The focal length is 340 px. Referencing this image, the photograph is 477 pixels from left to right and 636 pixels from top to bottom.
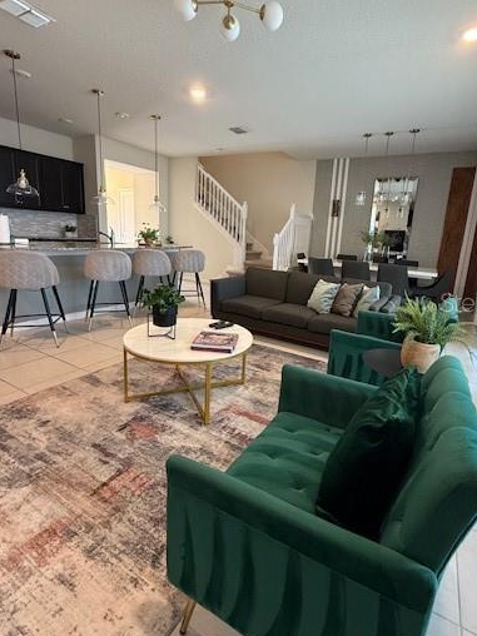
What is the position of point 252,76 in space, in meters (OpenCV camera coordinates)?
(0.15, -2.53, 3.40)

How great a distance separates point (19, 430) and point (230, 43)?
3394 millimetres

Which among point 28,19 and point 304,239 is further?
point 304,239

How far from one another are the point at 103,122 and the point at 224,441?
5377mm

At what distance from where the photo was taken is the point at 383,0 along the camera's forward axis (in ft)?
6.95

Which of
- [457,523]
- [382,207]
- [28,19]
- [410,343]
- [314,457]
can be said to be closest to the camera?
[457,523]

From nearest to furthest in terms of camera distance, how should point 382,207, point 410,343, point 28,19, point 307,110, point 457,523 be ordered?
point 457,523 → point 410,343 → point 28,19 → point 307,110 → point 382,207

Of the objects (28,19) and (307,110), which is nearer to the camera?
(28,19)

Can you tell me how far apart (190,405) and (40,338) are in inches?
90.6

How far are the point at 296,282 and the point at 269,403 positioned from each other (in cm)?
194

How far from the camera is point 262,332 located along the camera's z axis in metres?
4.07

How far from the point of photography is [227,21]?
1.96 metres

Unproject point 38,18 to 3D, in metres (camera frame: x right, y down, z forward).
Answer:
(-1.57, -2.37, 2.64)

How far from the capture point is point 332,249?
7379 millimetres

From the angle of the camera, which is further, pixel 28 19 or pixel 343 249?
pixel 343 249

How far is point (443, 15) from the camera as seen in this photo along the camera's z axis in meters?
2.21

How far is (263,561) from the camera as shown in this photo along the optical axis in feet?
2.99

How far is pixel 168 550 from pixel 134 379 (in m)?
2.03

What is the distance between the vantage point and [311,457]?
53.8 inches

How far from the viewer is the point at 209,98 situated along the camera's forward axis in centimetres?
408

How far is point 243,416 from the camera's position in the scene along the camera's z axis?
2.49m

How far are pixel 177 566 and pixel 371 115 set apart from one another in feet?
16.7

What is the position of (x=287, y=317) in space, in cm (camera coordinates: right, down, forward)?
(56, -2, 376)
